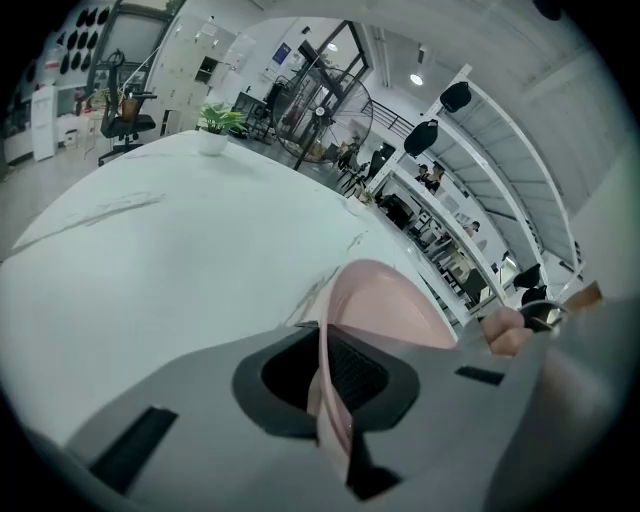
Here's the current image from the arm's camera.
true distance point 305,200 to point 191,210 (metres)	0.212
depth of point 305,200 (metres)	0.299
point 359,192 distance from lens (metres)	0.390
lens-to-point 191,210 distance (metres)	0.124
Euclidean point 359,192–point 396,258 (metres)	0.207
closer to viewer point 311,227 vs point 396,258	point 311,227
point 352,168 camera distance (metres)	3.148
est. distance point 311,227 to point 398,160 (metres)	0.906
